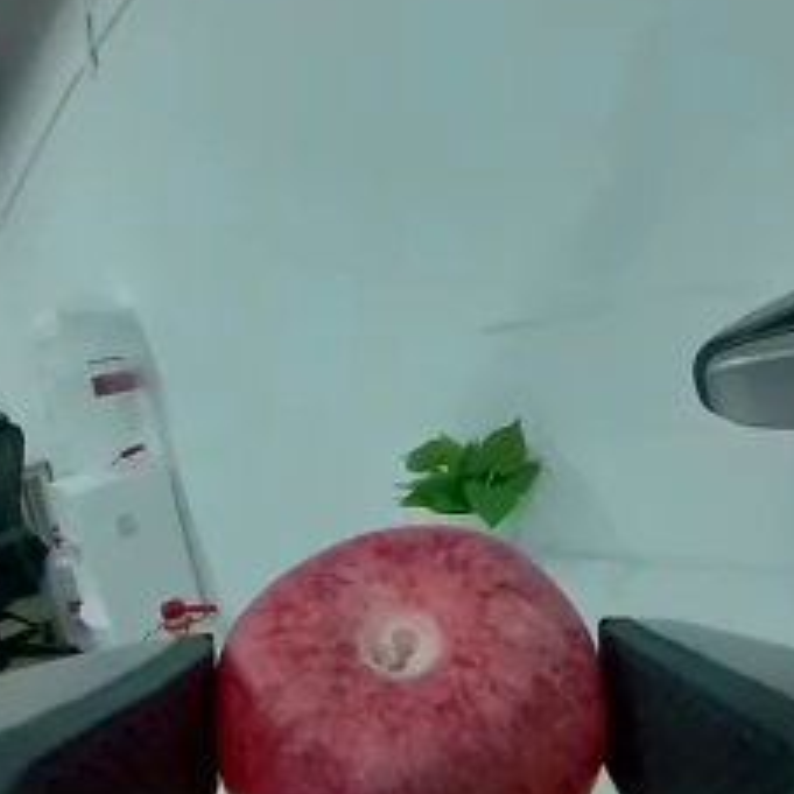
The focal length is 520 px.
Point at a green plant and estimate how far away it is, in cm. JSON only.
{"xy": [477, 473], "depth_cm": 63.7}
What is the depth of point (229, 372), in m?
1.134
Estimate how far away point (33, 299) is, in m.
2.206
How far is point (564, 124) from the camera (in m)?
0.572
